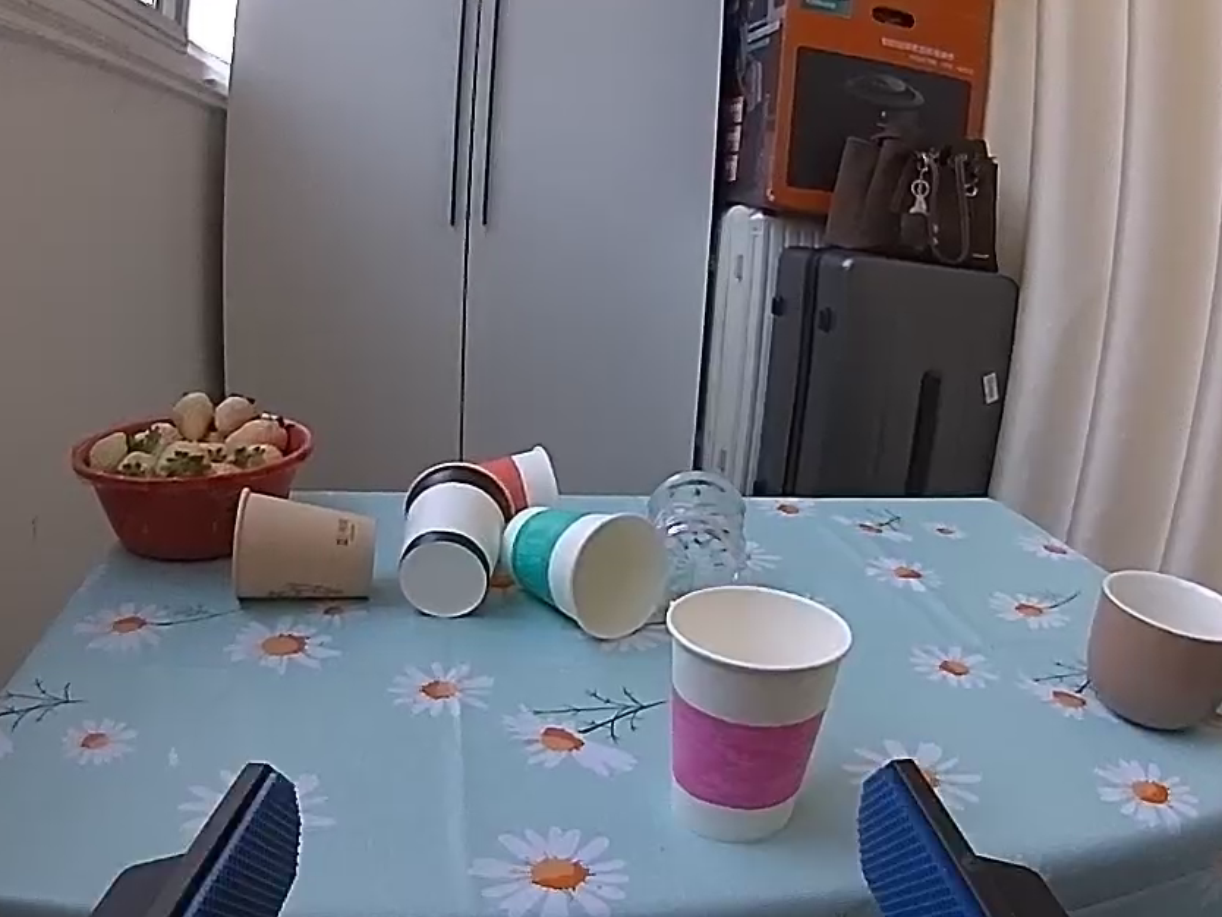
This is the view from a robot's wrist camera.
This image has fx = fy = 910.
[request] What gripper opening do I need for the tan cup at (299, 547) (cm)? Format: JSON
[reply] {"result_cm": 6.1}
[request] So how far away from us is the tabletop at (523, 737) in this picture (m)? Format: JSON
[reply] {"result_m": 0.435}
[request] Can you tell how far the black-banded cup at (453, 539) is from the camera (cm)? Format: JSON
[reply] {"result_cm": 53.6}
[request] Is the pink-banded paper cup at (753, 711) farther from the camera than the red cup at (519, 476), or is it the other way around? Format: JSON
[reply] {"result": "red cup"}
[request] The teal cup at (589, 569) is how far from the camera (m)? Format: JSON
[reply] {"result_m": 0.521}
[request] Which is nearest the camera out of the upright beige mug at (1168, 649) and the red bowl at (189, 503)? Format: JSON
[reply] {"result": "upright beige mug"}
